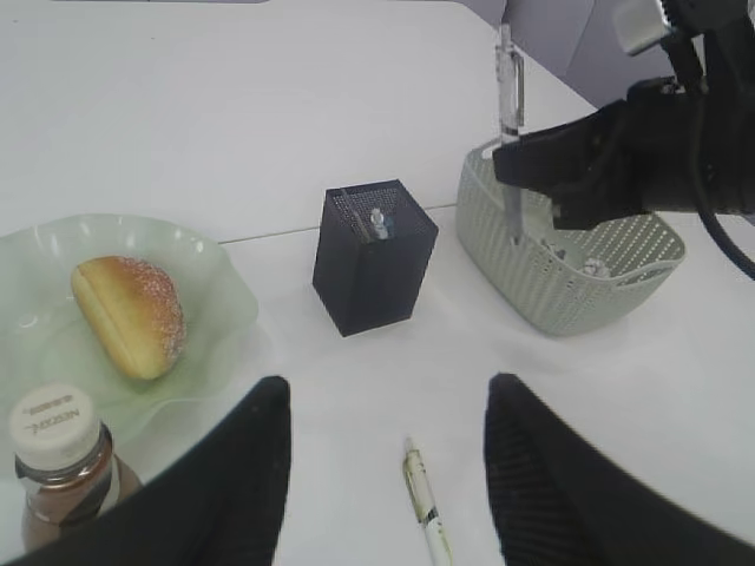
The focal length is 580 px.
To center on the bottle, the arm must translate left.
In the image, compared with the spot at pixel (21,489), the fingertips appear higher.
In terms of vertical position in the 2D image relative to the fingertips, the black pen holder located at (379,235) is further up.
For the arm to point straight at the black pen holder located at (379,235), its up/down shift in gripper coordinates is 0.07 m down.
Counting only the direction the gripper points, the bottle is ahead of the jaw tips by 0.09 m.
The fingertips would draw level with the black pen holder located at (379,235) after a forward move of 0.32 m.
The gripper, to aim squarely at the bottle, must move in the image down.
